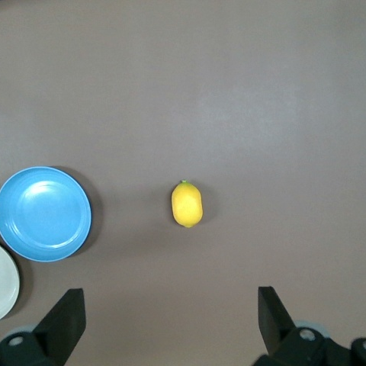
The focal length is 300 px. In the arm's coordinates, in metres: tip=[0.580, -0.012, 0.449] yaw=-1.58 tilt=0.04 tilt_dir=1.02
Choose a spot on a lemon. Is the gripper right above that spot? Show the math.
Lemon: pixel (188, 204)
Spot straight below the gripper: (191, 195)
Error right in the image ~ -0.007 m
Error up in the image ~ -0.017 m
Image right, in the arm's axes = (cos(yaw), sin(yaw)) = (cos(-1.58), sin(-1.58)) = (-0.009, -1.000)
Image up, in the arm's axes = (-sin(yaw), cos(yaw)) = (1.000, -0.009)
Move = error right * image right + error up * image up = -0.007 * (-0.009, -1.000) + (-0.017) * (1.000, -0.009) = (-0.017, 0.007) m
New position = tip + move = (0.580, -0.012) + (-0.017, 0.007) = (0.563, -0.005) m
Distance to move = sqrt((-0.017)**2 + 0.007**2) = 0.018 m
Lined up (within 0.02 m)? 0.018 < 0.02, so yes
